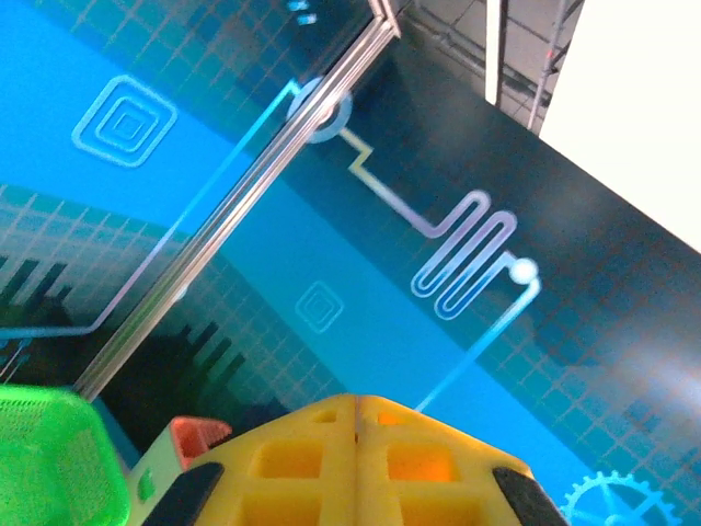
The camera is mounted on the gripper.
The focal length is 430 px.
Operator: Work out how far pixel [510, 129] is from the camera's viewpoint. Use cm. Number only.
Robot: 69.6
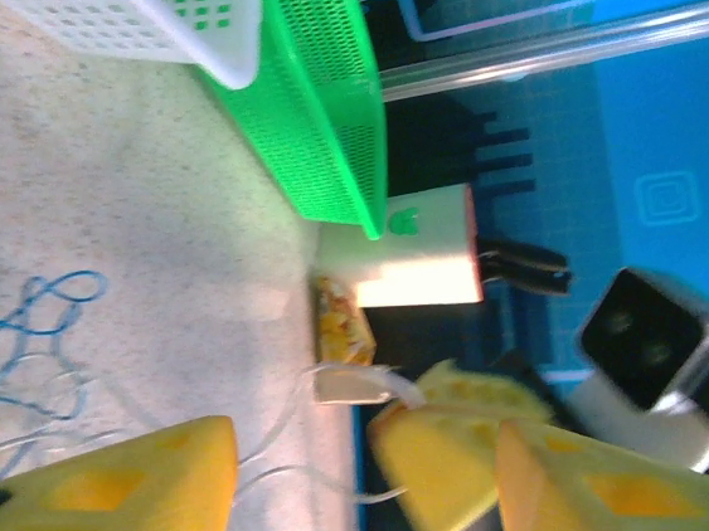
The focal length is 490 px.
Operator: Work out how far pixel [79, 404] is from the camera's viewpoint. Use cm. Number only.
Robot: 27.8
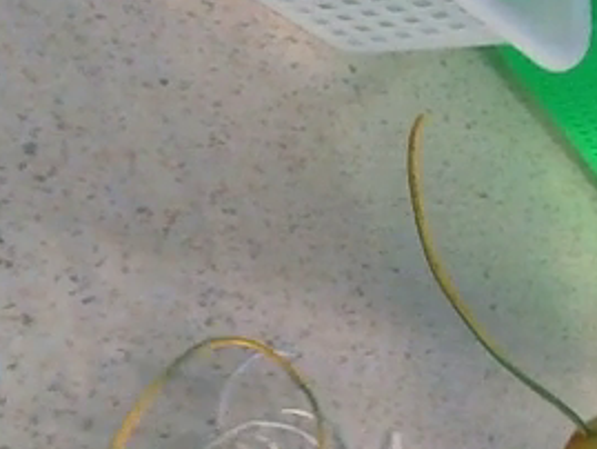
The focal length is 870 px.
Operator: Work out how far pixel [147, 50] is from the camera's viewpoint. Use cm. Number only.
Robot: 32.4
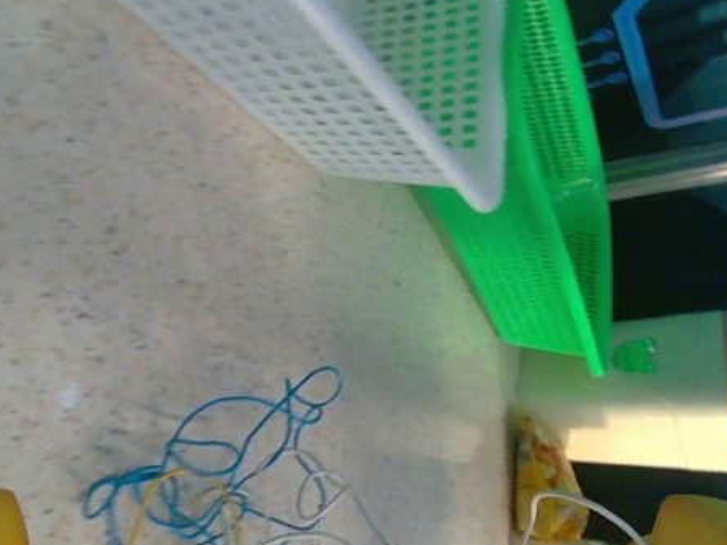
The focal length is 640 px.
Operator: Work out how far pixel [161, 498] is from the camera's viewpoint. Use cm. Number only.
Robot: 26.4
